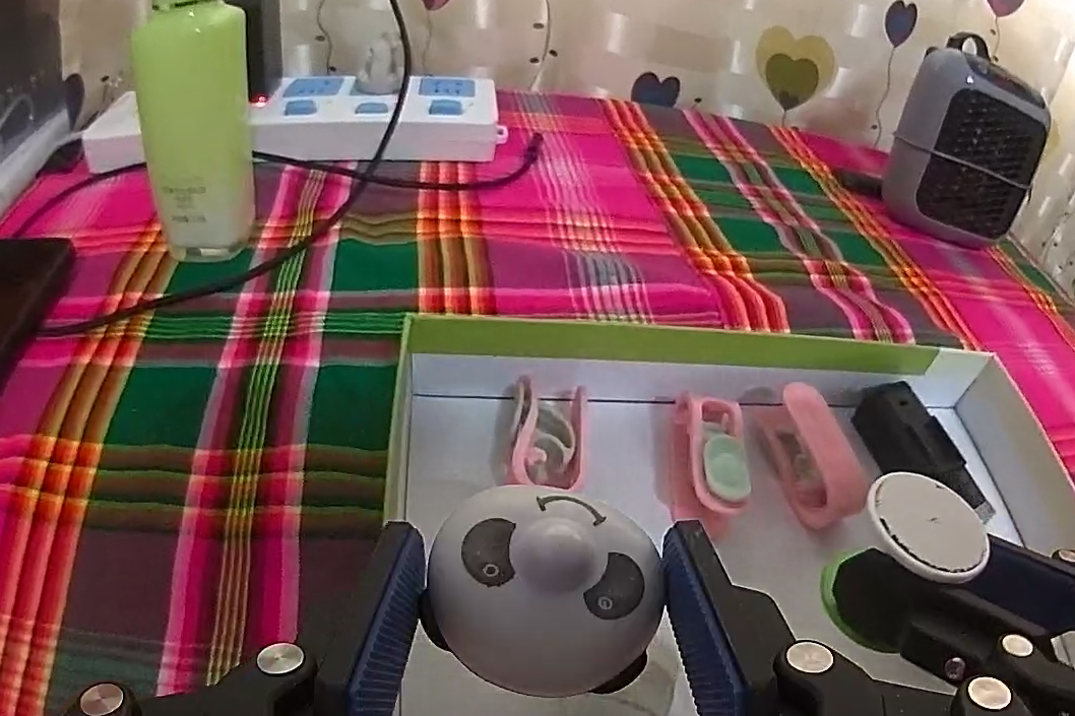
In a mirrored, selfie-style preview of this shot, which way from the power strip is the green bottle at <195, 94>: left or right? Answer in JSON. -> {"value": "right"}
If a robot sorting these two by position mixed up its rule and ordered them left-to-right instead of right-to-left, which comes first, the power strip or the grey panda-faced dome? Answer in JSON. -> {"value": "the power strip"}
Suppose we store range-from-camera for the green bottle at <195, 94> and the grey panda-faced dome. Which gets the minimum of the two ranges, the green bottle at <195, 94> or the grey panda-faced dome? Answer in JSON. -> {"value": "the grey panda-faced dome"}
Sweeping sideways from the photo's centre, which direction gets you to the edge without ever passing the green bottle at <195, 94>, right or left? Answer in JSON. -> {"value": "right"}
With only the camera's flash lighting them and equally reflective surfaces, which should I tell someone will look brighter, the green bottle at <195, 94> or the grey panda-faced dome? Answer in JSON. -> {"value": "the grey panda-faced dome"}
